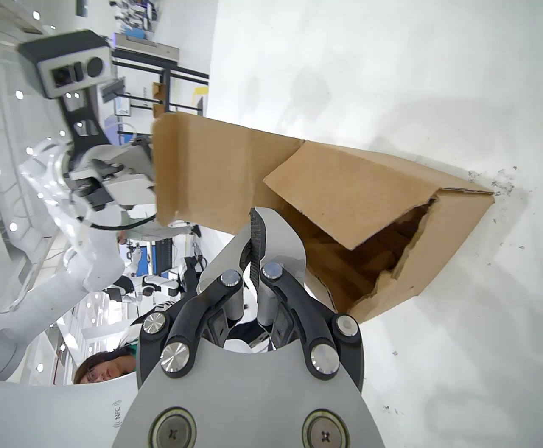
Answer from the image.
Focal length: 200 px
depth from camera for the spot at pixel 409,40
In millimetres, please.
129
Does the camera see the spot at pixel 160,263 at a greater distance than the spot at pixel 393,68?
Yes.
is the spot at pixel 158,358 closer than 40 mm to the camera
No.
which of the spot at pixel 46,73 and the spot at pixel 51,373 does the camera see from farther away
spot at pixel 51,373
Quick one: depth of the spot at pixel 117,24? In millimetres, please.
3912
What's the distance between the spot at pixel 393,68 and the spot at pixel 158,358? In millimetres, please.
226
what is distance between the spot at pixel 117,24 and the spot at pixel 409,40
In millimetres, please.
6268
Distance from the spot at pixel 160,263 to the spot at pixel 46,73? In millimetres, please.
2983
